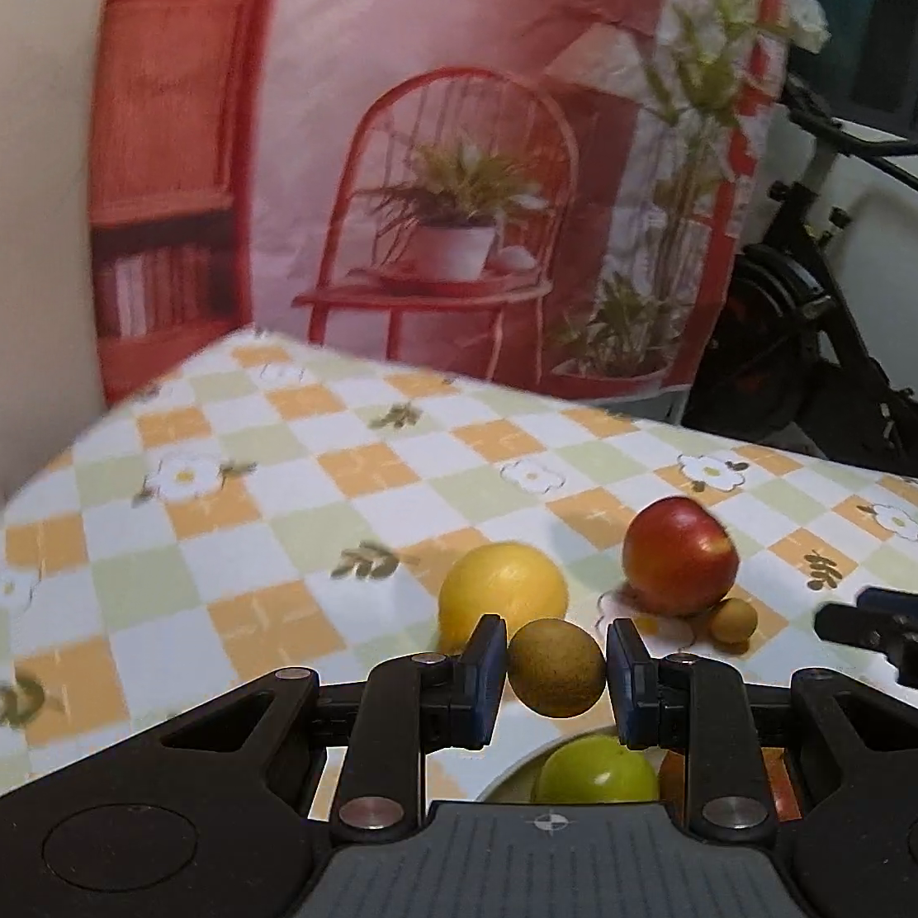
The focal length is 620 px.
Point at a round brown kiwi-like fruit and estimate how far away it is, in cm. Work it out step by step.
Location: (557, 669)
Opposite edges: (556, 619), (556, 718)
Apparent size = 718 - 619 = 99 px
Physical size ~ 2.4 cm
Distance from the camera = focal length * physical size / apparent size = 620 * 2.4 / 99 = 15.0 cm
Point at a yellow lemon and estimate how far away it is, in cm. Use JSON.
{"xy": [503, 593], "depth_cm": 25.8}
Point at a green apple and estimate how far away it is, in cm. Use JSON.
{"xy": [594, 770], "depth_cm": 19.2}
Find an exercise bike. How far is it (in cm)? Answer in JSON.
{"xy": [847, 326], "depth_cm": 121.9}
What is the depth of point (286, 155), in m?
0.64
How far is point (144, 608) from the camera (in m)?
0.25
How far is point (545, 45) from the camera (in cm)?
75.3
